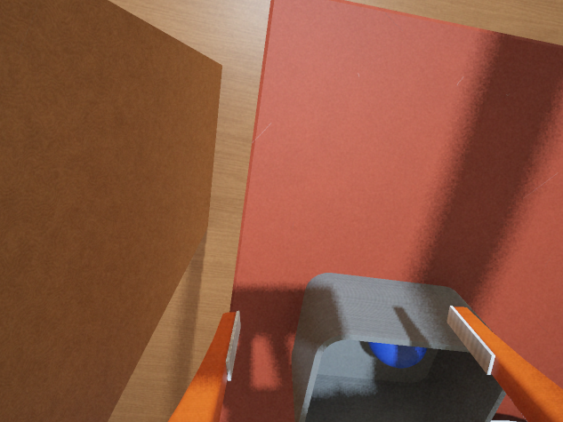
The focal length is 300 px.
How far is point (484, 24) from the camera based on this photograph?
955mm

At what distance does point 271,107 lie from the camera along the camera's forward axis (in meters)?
0.175

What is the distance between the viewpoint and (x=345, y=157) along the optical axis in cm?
18.6

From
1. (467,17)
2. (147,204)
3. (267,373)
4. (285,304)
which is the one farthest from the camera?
(467,17)

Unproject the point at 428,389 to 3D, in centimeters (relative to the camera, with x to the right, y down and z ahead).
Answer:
(11.6, 14.2, 24.1)

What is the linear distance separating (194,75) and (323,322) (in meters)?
0.656

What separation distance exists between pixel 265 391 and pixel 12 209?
0.809 ft

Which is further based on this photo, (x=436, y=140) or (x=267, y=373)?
(x=267, y=373)

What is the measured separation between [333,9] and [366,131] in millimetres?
67

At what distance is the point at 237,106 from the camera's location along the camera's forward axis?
1.028 metres

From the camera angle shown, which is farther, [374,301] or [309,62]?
[374,301]

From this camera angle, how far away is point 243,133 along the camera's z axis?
1061 mm

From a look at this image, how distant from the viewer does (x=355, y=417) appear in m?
0.216

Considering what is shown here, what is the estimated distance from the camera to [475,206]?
19.9 centimetres

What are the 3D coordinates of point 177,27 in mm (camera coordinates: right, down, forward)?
(-324, -573, 943)

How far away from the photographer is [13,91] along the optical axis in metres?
0.217

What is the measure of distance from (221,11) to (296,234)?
979 mm
